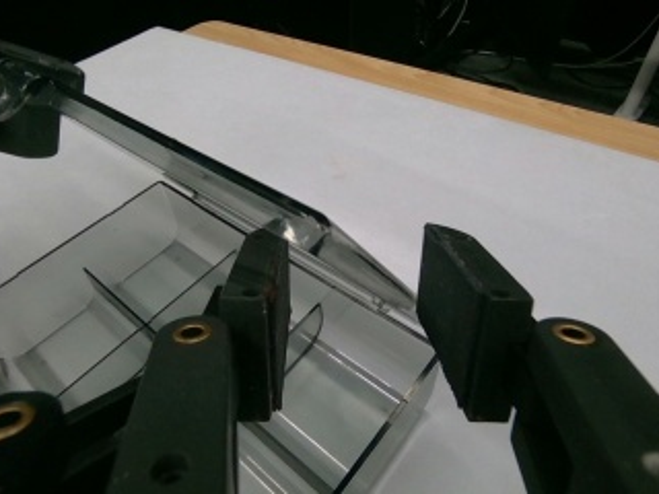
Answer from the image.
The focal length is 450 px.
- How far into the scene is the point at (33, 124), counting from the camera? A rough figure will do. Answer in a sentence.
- The point at (33, 124) lies at roughly 160 millimetres from the camera.
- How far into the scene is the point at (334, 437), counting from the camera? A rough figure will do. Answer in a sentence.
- The point at (334, 437) lies at roughly 190 millimetres from the camera.
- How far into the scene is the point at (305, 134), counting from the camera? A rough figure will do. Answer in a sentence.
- The point at (305, 134) lies at roughly 353 millimetres from the camera.
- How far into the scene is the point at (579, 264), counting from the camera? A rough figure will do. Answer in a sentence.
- The point at (579, 264) lies at roughly 245 millimetres from the camera.
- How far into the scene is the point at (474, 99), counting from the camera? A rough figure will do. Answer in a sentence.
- The point at (474, 99) lies at roughly 406 millimetres from the camera.
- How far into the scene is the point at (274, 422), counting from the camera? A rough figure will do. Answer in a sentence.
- The point at (274, 422) lies at roughly 196 millimetres from the camera.
